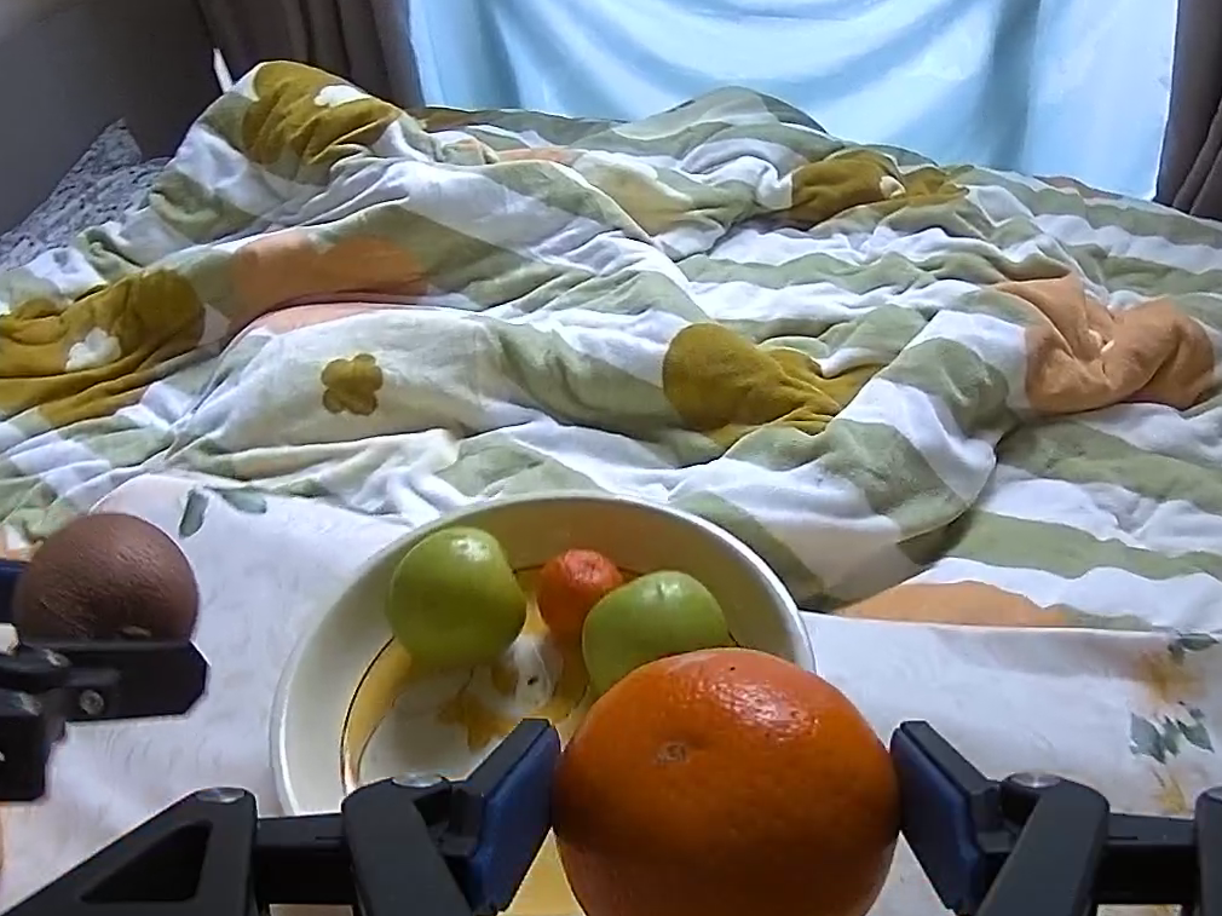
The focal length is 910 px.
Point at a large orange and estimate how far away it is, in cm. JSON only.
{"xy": [722, 798], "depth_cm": 11.0}
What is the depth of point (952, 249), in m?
0.910
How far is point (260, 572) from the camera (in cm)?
39.1
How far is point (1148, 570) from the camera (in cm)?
57.9
